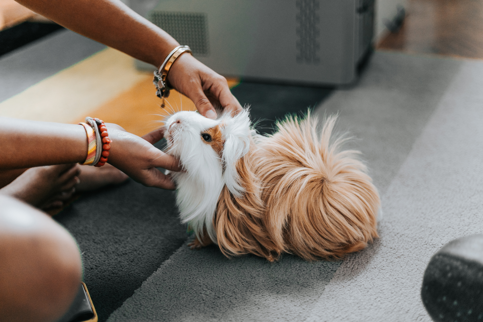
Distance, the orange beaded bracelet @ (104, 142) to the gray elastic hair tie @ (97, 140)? 9 millimeters
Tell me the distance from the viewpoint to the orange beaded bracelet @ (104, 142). 693 millimeters
